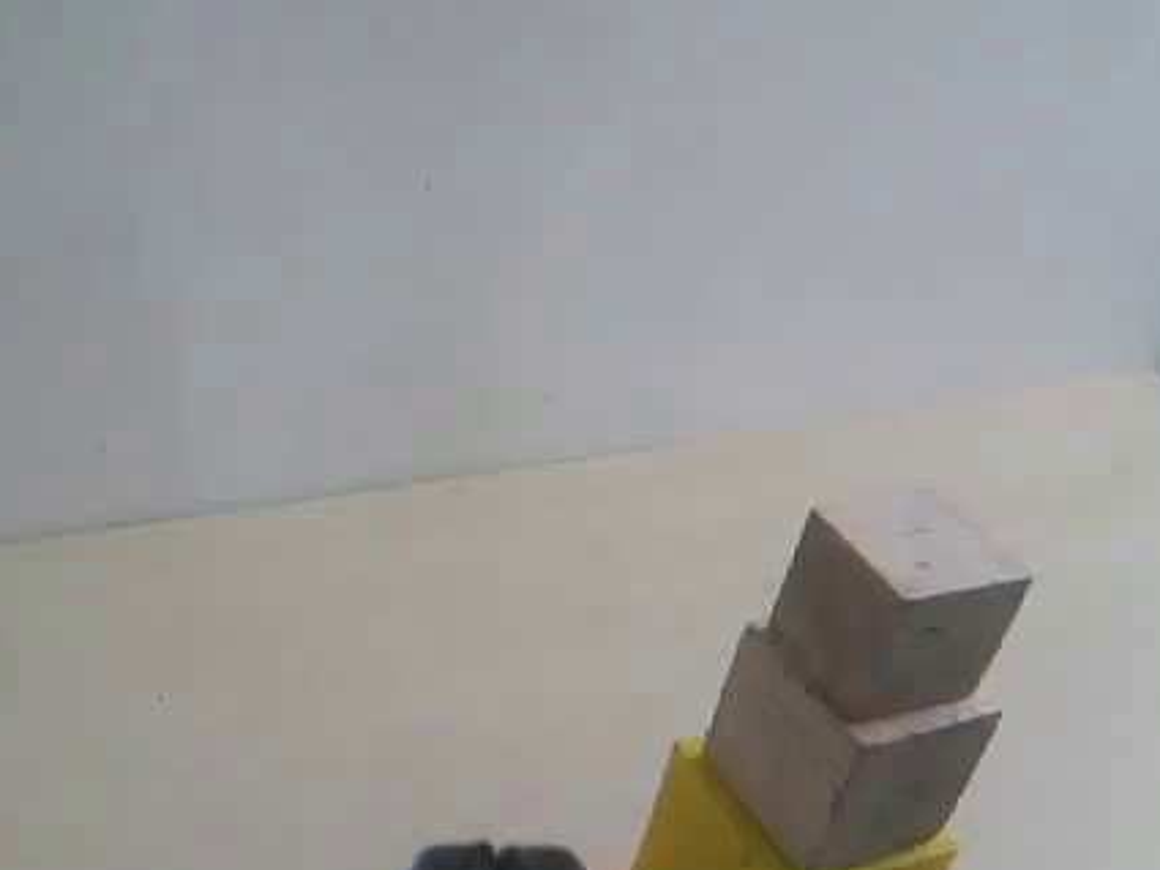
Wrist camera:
1. Is the top cube near 896,606 narrower than 3 centimeters or not?
A. No
B. Yes
A
2. In the image, does the slightly smaller wood cube near 847,792 appear up or down from the top cube near 896,606?
A. down
B. up
A
